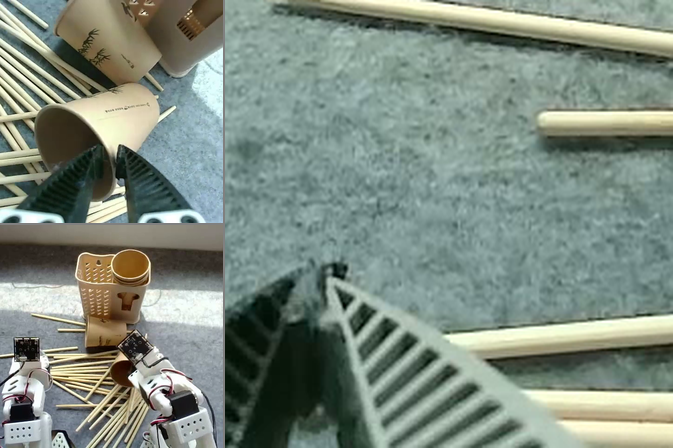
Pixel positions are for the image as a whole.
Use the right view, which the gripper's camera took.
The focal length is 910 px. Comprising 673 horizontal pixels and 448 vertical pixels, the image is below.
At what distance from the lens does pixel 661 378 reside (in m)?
0.186

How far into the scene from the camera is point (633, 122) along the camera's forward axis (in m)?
0.210

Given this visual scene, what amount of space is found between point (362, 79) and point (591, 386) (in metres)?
0.092

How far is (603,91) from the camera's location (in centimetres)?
22.0

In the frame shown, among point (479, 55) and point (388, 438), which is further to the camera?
point (479, 55)

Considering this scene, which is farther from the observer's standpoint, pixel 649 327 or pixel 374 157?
pixel 374 157

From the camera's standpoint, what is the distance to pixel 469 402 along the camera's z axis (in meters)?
0.098

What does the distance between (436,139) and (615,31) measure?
0.050 meters

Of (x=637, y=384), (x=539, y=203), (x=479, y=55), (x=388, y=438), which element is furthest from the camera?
(x=479, y=55)

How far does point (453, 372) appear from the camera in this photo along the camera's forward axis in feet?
0.339

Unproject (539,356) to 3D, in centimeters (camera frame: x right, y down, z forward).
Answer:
(1.8, 2.6, 18.8)

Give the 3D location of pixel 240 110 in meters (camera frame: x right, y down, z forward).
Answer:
(-0.052, -0.028, 0.223)

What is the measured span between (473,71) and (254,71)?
5.6cm

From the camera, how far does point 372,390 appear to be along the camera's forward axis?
0.103 meters

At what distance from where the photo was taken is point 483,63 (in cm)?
22.6

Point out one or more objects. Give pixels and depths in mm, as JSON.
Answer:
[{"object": "chopstick", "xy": [515, 339], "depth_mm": 186}]

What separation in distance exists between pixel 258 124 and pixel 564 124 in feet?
0.242

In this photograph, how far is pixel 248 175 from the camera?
21.4 centimetres
